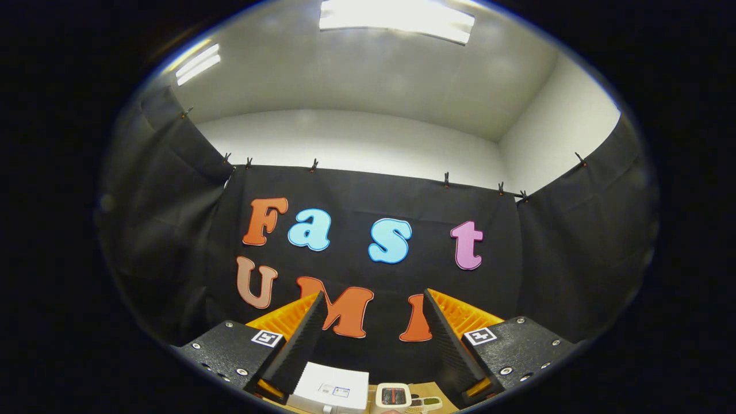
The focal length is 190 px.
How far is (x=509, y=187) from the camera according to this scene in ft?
5.992

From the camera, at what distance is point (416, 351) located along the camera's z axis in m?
0.572

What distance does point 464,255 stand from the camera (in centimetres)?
75.6

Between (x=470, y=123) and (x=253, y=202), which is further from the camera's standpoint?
(x=470, y=123)

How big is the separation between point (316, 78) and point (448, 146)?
77.36 inches

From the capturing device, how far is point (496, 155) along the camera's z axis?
2036 mm

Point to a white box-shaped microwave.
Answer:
(330, 388)

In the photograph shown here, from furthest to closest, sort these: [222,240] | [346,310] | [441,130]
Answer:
[441,130], [222,240], [346,310]

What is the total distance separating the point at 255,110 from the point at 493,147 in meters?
3.762

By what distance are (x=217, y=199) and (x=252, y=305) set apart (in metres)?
0.795

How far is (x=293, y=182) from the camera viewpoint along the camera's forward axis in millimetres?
1007

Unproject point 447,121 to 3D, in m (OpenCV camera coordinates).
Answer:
(0.991, -1.440, 2.093)

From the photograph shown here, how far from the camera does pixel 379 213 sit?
2.865ft

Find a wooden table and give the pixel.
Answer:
[428,391]

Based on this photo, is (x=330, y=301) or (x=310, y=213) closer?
(x=330, y=301)

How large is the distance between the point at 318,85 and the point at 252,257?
2403 mm

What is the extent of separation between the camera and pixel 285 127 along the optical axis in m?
2.129

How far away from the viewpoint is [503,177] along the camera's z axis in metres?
1.886

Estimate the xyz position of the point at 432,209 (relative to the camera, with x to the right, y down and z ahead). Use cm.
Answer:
(28.4, -2.8, 87.7)
